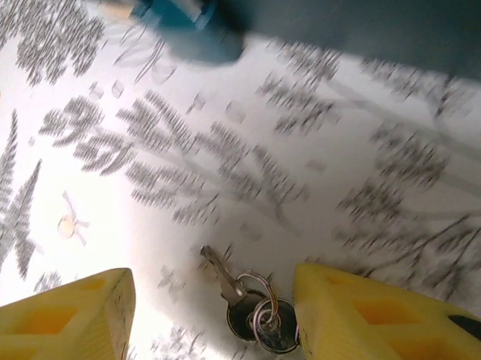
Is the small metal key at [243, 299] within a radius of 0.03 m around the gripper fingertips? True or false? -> true
